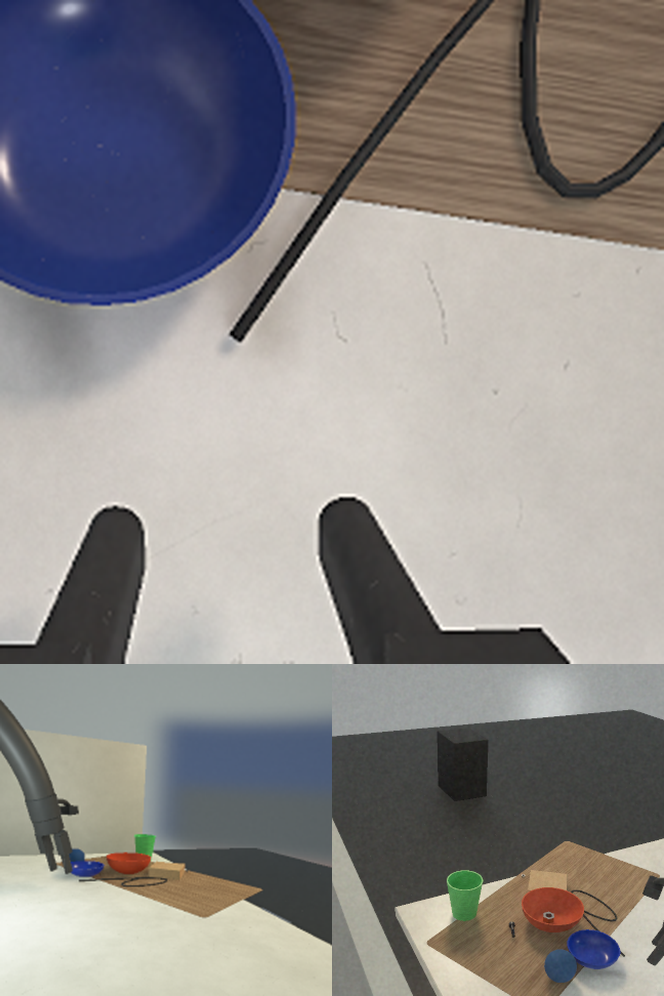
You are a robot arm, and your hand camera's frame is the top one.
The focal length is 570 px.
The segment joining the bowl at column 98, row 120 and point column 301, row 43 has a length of 8.0 cm.
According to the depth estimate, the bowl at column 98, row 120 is 18.7 cm from the camera.
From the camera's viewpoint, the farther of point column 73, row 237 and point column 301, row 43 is point column 301, row 43.
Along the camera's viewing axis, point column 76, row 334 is 17.8 cm out.
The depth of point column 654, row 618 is 21.3 cm.
